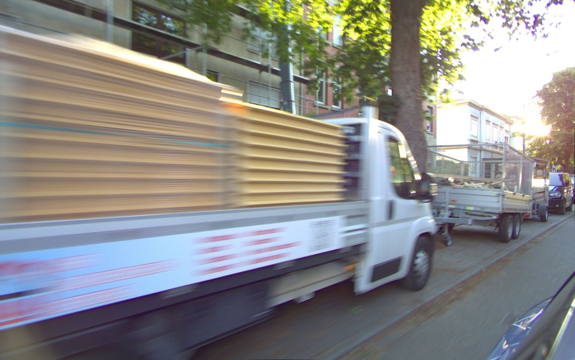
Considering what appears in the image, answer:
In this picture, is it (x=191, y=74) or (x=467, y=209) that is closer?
(x=191, y=74)

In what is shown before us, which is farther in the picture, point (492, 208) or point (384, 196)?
point (492, 208)

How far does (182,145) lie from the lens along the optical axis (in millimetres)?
1700

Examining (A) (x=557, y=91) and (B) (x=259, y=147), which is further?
(A) (x=557, y=91)

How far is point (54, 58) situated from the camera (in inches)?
53.4

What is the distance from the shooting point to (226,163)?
188 cm

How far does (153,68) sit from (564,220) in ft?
48.4

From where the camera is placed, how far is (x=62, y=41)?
134 centimetres

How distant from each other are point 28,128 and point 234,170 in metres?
1.03

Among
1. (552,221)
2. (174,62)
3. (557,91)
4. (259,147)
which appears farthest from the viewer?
(557,91)

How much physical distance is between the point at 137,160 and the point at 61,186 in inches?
13.7

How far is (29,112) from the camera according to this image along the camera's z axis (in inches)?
50.6

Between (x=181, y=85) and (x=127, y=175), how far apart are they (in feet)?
1.84

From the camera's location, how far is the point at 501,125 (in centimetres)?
3896

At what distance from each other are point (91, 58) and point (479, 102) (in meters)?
40.2

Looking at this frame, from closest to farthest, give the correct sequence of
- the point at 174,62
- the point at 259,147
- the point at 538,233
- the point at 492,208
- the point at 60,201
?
the point at 60,201
the point at 174,62
the point at 259,147
the point at 492,208
the point at 538,233

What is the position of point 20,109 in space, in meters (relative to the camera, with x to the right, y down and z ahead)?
(-1.12, -0.27, 1.26)

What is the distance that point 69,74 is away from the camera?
141cm

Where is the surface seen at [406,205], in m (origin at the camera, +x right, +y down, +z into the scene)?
(1.49, 0.34, 3.59)

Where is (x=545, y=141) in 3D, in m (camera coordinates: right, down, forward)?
(25.92, -3.33, 29.41)

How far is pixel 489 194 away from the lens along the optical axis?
255 inches

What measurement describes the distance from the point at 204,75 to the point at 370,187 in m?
1.94

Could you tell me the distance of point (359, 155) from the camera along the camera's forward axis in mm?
3213
